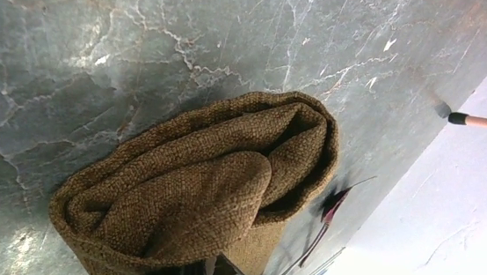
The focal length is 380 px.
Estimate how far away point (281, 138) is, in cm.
11.9
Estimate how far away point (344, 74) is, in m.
0.179
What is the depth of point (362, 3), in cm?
14.5
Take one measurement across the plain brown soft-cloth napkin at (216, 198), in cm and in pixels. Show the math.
Real size ≈ 8.4 cm
Edge pixels: (81, 262), (337, 141)
Apparent size = √((337 − 81)² + (262 − 141)²) = 283 px
